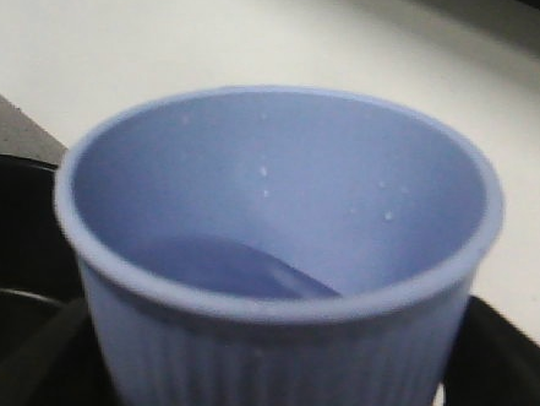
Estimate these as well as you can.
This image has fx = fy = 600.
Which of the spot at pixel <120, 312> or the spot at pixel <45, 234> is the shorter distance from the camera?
the spot at pixel <120, 312>
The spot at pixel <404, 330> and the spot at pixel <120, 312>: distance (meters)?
0.043 meters
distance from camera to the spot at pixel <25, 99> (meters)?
0.666 meters
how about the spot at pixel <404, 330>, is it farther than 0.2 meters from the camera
no
